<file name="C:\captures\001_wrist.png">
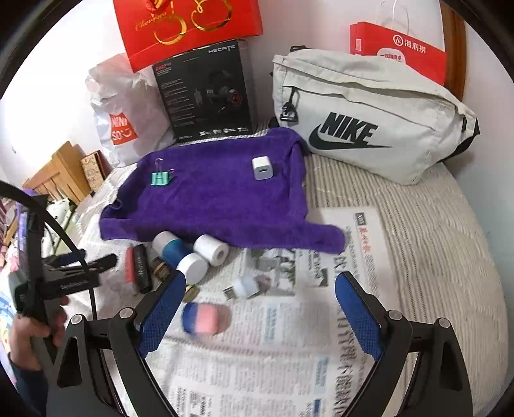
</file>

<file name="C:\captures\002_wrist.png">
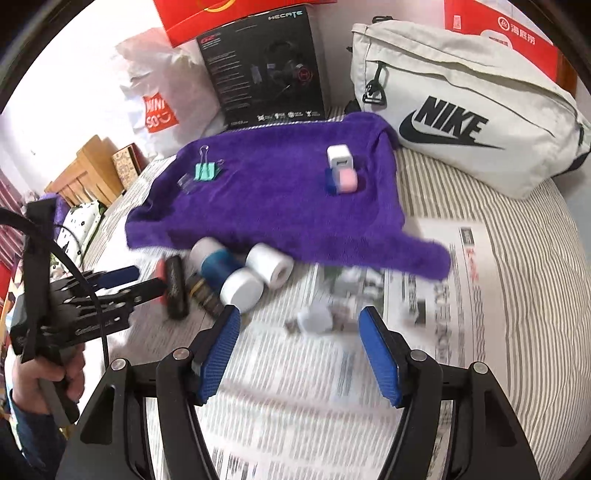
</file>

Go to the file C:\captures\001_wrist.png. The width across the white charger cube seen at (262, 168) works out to 3.1 centimeters.
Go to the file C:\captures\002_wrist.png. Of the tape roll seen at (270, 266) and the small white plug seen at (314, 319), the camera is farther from the tape roll.
